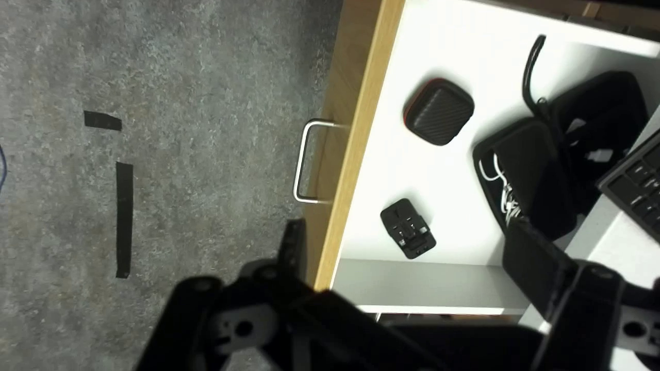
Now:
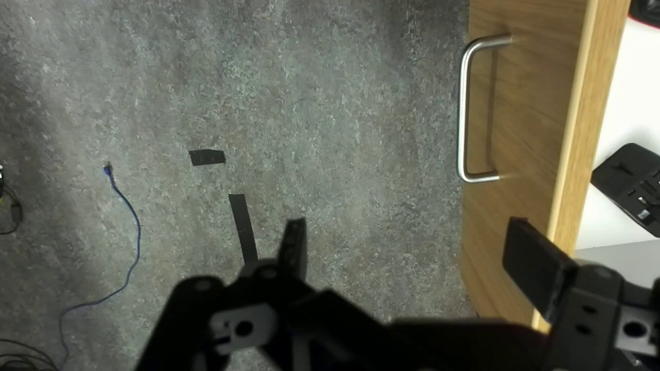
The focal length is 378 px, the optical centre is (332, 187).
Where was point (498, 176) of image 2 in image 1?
[316, 201]
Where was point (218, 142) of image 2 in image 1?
[118, 110]
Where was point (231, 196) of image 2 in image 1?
[118, 163]
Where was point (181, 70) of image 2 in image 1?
[96, 33]
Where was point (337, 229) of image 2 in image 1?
[218, 216]
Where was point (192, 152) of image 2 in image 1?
[87, 112]
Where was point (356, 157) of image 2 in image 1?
[249, 157]
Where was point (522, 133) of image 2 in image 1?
[327, 179]
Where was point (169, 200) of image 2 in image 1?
[48, 153]
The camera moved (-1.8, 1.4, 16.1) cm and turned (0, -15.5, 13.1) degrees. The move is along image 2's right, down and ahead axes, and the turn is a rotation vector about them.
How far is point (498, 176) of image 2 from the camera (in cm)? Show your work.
Same point in image 1: (316, 201)
Lens distortion: small
Without the rotation = (316, 201) rotated by (0, 15.5, -13.1) degrees = (423, 193)
Parallax in x = 423 − 498 = -75 px
Pixels from centre = 423 − 332 = 91 px
Depth = (focal length × move right − pixels from centre × move ahead) ÷ parallax = (378 × (-1.8) − 91 × 16.1) ÷ (-75) = (-680.4 − 1465.1) ÷ (-75) = -2145.5 ÷ (-75) = 28.6 cm
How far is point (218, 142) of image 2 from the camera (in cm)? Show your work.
Same point in image 1: (118, 110)
Lens distortion: small
Without the rotation = (118, 110) rotated by (0, 15.5, -13.1) degrees = (227, 152)
Parallax in y = 152 − 142 = 10 px
Pixels from centre = 152 − 187 = -35 px
Depth = (focal length × move down − pixels from centre × move ahead) ÷ parallax = (378 × 1.4 − (-35) × 16.1) ÷ 10 = (529.2 − (-563.5)) ÷ 10 = 1092.7 ÷ 10 = 109.3 cm
